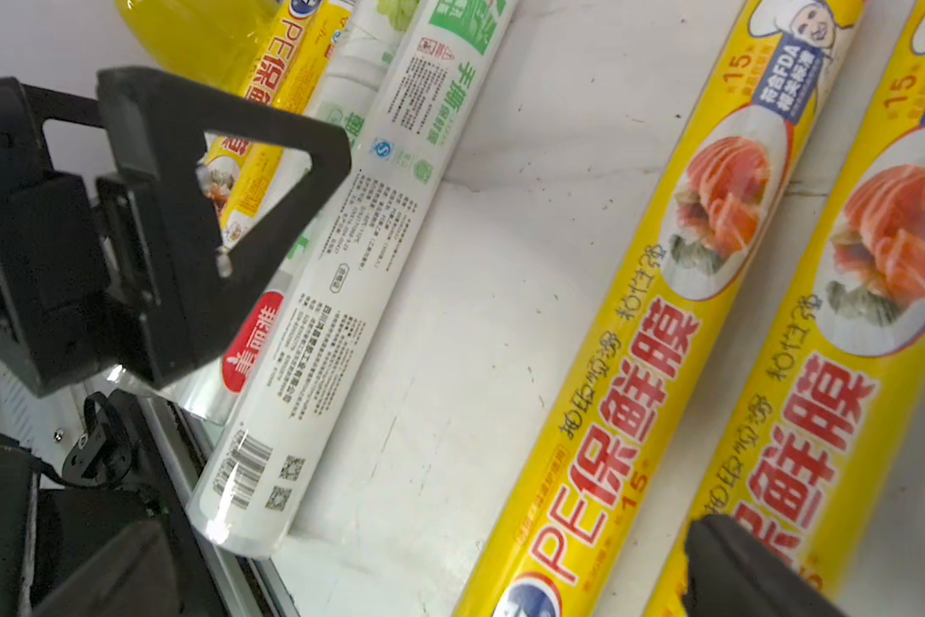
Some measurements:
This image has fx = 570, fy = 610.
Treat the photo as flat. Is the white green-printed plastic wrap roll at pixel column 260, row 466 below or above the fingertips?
above
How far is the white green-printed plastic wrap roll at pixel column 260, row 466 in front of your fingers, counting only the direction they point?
13.0 centimetres
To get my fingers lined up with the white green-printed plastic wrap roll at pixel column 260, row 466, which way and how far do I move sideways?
7.8 centimetres left
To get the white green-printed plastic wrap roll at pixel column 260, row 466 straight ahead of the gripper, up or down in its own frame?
down
